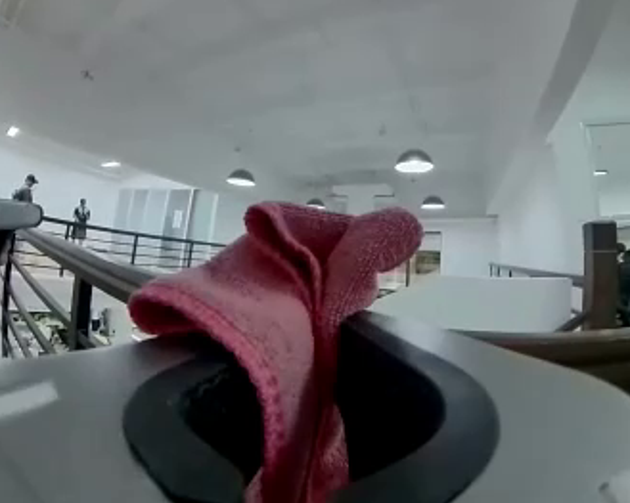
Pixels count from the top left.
> What is the distance between the camera and the surface at column 337, row 60 (m)? Reply in plain English.
The camera sees the surface at column 337, row 60 at a depth of 3.04 m.
> How far off is the surface at column 364, row 79 from whoever took this picture (m)? Reply in plain English.
The distance from the camera to the surface at column 364, row 79 comes out to 3.36 m.
> Let me know the depth of the surface at column 391, row 62. Give it in m. Reply in plain English.
The surface at column 391, row 62 appears at a camera distance of 2.95 m.
